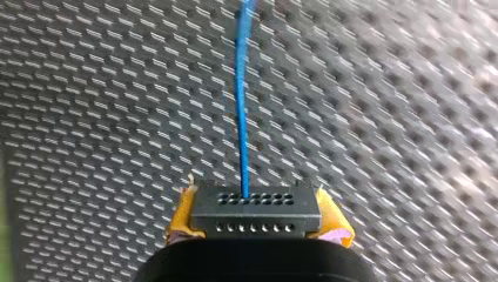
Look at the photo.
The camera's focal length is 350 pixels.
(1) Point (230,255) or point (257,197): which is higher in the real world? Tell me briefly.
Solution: It's point (230,255).
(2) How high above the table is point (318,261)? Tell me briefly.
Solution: It's 20.7 cm up.
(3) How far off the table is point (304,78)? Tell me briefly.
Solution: Its height is 0.0 cm.
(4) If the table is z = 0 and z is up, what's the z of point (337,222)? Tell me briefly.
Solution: It's 16.8 cm up.
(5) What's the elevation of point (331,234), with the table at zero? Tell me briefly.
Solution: It's 17.2 cm up.
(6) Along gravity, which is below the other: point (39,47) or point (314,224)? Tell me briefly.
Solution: Point (39,47) is lower.
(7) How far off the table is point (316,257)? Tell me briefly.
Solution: Its height is 20.6 cm.
